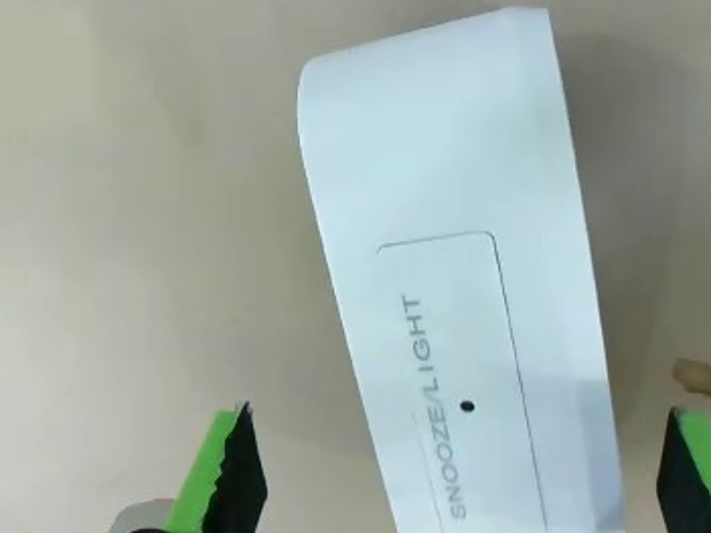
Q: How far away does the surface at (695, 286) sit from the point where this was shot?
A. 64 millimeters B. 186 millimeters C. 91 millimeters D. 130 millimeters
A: B.
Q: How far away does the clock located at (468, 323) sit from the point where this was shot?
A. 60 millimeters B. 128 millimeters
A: B.
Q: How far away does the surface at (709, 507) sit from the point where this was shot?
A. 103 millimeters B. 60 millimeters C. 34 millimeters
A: A.
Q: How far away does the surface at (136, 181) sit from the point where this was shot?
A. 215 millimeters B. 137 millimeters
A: A.
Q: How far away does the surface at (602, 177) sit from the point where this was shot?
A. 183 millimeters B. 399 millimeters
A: A.
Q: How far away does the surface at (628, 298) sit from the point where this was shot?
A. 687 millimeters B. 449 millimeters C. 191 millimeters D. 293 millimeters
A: C.
